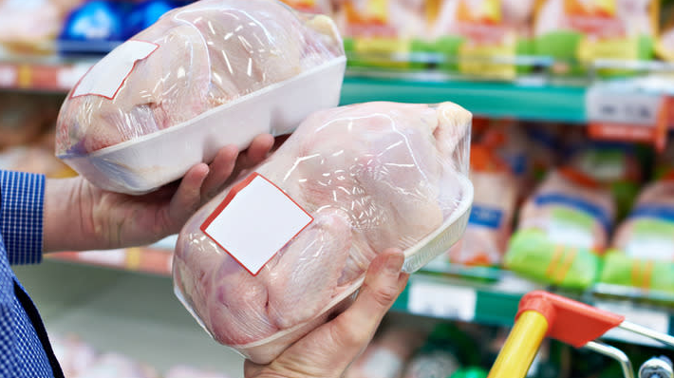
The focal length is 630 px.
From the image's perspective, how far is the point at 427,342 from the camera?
4.98 ft

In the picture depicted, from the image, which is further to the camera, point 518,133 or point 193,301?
point 518,133

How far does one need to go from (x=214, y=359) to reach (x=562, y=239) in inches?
38.0

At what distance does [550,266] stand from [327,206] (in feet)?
2.38

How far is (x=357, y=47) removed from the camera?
1382 millimetres

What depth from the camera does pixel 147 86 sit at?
626 mm

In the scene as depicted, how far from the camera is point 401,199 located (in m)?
0.61

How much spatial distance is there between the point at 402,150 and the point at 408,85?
0.66m

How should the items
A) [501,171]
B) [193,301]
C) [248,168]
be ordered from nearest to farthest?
1. [193,301]
2. [248,168]
3. [501,171]

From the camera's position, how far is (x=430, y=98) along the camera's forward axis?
4.06 ft

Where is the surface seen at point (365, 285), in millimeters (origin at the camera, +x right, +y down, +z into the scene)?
(27, 90, 590)

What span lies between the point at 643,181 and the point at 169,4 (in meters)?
1.23

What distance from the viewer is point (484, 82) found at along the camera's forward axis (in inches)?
50.0

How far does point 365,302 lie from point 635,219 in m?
0.87

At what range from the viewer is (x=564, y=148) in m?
1.52

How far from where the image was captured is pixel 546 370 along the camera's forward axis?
137 cm

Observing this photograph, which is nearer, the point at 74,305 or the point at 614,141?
the point at 614,141

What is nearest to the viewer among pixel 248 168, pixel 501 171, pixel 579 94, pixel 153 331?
pixel 248 168

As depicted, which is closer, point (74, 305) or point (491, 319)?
point (491, 319)

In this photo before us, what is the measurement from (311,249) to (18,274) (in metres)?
1.41

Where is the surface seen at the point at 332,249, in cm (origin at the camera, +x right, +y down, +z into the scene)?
(0, 6, 58)

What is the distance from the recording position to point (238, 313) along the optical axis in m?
0.57

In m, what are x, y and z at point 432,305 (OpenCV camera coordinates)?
(0.19, 0.23, 1.26)
